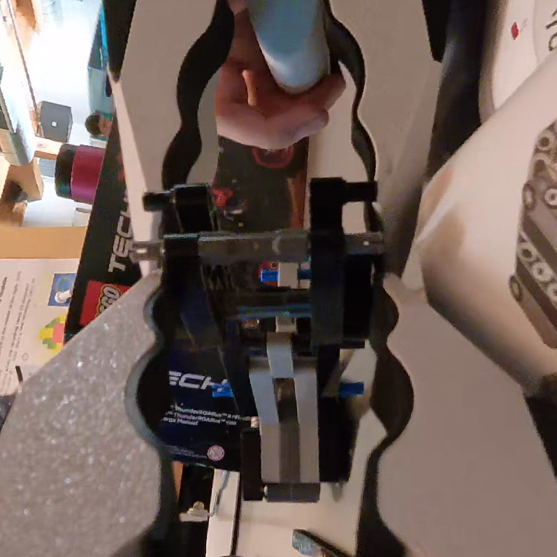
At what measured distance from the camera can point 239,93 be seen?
0.762ft

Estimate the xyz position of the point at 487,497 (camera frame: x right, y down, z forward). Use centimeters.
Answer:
(2.8, 3.0, 7.4)

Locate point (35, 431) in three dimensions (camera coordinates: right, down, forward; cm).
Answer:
(-3.7, 2.4, 8.3)

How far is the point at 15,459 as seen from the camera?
78 millimetres

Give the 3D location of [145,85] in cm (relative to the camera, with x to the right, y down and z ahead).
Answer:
(-3.9, -5.4, 16.8)

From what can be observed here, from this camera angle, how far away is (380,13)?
0.534 ft

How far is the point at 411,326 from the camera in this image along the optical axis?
0.11 meters

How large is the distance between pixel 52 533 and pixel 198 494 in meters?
1.06

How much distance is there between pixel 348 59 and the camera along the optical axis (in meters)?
0.17

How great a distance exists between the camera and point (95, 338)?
0.11 meters

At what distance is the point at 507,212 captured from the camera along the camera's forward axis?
0.358 feet

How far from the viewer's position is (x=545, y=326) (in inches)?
3.99

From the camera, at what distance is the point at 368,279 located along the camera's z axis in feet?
0.43
